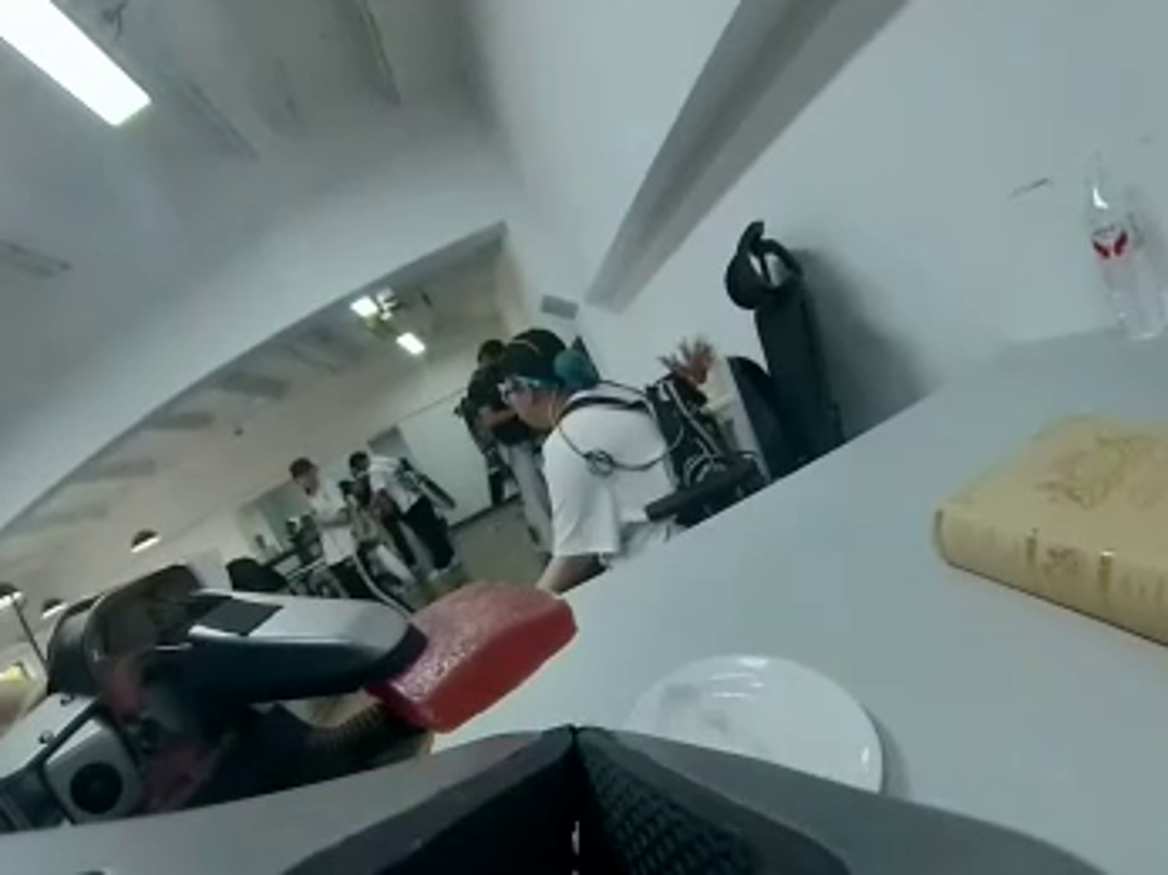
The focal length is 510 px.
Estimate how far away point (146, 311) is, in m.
2.381
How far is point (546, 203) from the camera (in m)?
2.340
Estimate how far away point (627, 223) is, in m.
1.678
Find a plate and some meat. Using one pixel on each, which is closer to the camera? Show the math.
Plate: pixel (762, 725), depth ≈ 25.9 cm
Meat: pixel (476, 651), depth ≈ 14.5 cm
Comparison: 14.5 < 25.9
Answer: meat
